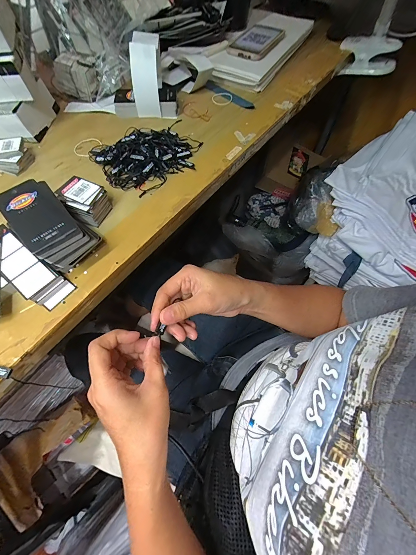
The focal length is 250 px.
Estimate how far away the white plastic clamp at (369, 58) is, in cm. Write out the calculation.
Edges: (339, 46), (400, 48)
True size ≈ 14.9 cm
Apparent size = √((400 − 339)² + (48 − 46)²) = 61 px
Depth = focal length × true size / apparent size = 250 × 14.9 / 61 = 61.1 cm
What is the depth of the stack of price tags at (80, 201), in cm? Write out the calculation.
Edges: (64, 183), (107, 215)
True size ≈ 7.2 cm
Apparent size = √((107 − 64)² + (215 − 183)²) = 54 px
Depth = focal length × true size / apparent size = 250 × 7.2 / 54 = 33.3 cm
